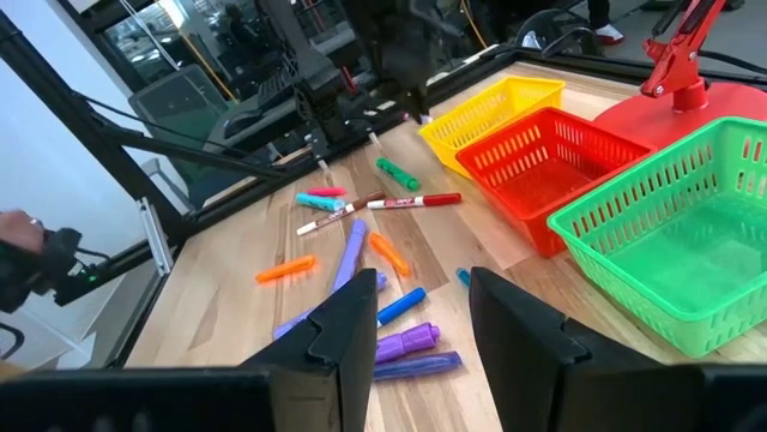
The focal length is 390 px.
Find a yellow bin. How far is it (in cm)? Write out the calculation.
Position in the image: (515, 96)
Endpoints: (439, 157), (542, 79)
Size in pixels = √((542 − 439)² + (157 − 79)²) = 129 px
True size ≈ 15.6 cm
Depth = focal length × true size ÷ size in pixels = 390 × 15.6 ÷ 129 = 47.2 cm
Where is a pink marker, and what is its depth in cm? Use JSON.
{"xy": [318, 191], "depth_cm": 63.0}
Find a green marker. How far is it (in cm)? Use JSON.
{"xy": [390, 168], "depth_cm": 57.2}
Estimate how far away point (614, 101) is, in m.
0.467
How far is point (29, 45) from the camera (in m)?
0.576
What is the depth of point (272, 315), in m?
0.426
